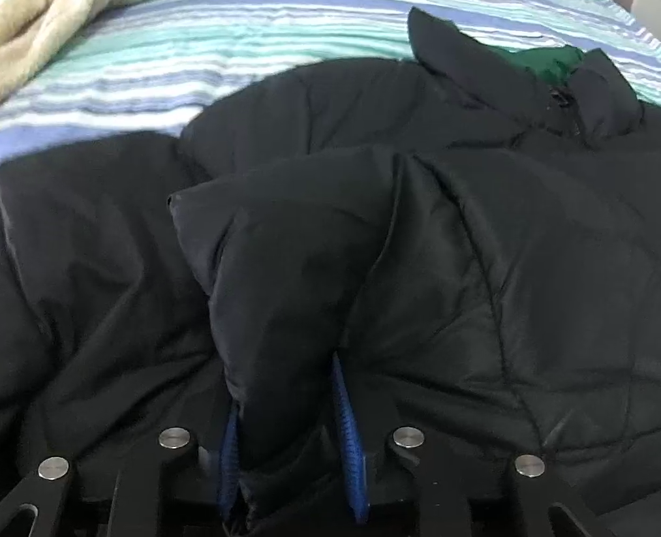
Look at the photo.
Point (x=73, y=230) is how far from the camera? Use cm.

12

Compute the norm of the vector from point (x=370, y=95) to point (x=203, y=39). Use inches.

8

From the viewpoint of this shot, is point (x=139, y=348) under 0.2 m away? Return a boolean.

true

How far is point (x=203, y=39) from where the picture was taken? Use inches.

12

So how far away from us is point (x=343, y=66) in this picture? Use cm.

23

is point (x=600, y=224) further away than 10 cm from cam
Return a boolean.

true

